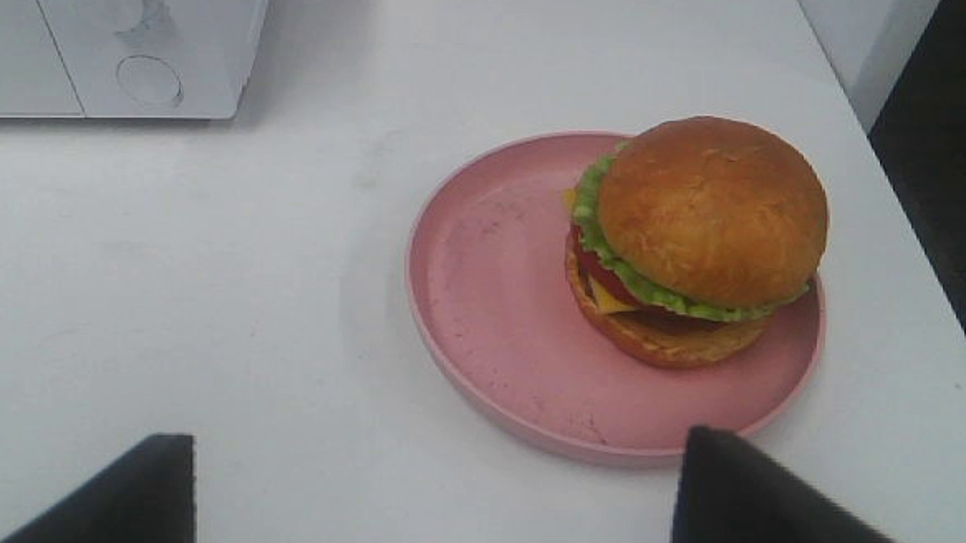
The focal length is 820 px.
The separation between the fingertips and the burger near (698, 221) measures twenty-six centimetres.
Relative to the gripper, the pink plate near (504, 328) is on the right.
